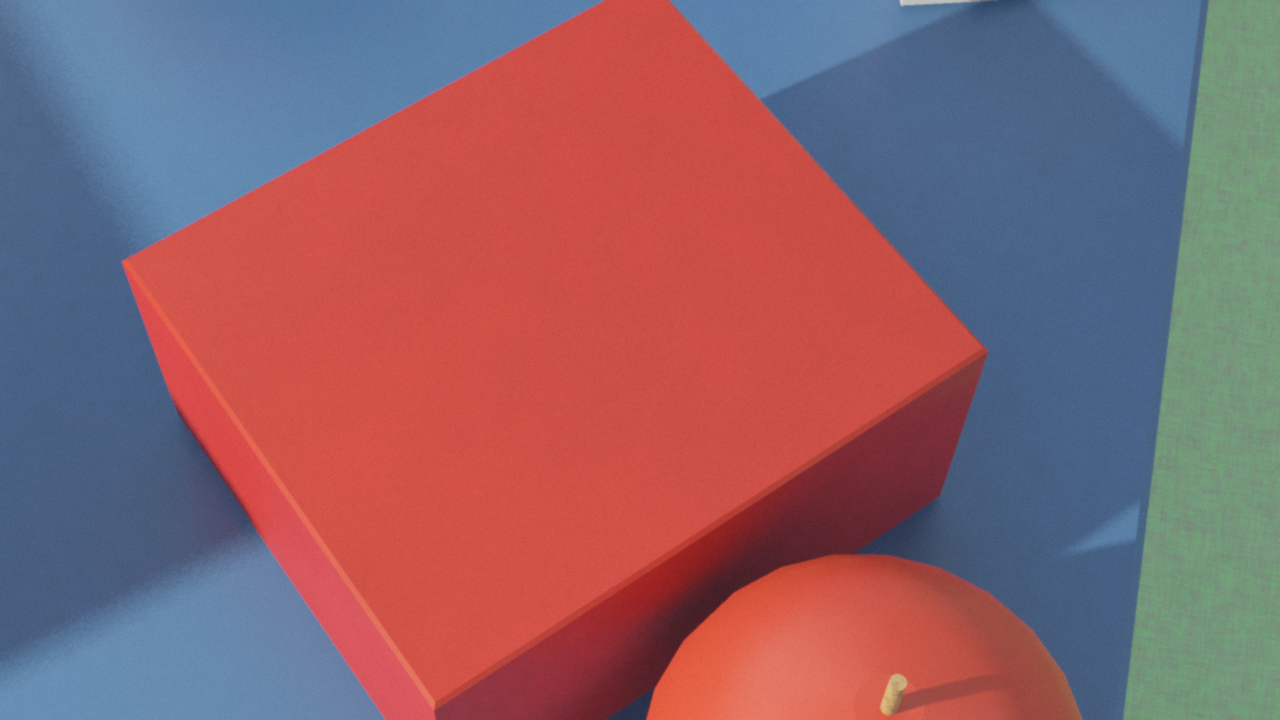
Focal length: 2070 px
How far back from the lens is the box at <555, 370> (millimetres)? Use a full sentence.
Looking through the camera, the box at <555, 370> is about 340 mm away.
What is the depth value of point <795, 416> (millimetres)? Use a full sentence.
From the lens, point <795, 416> is about 337 mm away.
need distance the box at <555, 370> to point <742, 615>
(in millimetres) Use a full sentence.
Measured in 3D, the distance from the box at <555, 370> to point <742, 615> is 52 mm.
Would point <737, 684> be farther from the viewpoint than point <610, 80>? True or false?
false
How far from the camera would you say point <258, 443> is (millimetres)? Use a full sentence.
The camera sees point <258, 443> at a depth of 333 mm.
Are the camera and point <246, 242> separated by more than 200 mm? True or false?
true
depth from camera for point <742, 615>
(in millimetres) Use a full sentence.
From the viewpoint of this photo, point <742, 615> is 321 mm away.
